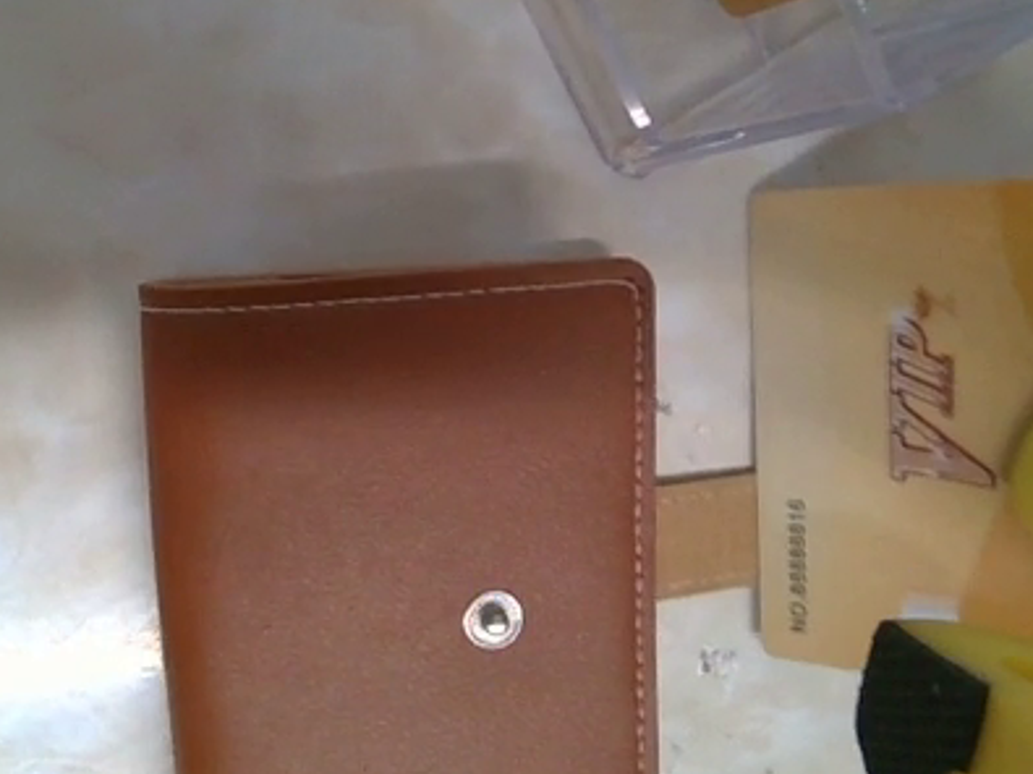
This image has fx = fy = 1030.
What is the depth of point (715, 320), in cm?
18.1
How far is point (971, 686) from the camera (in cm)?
7.7
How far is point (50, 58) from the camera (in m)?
0.146
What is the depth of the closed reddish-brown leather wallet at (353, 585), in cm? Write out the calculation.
True span ≈ 7.4 cm
Edges: (157, 587), (654, 582)
Span in the image = √((654 - 157)² + (587 - 582)²) = 497 px
Distance from the camera = focal length · true span / span in the image = 1030 · 7.4 / 497 = 15.3 cm
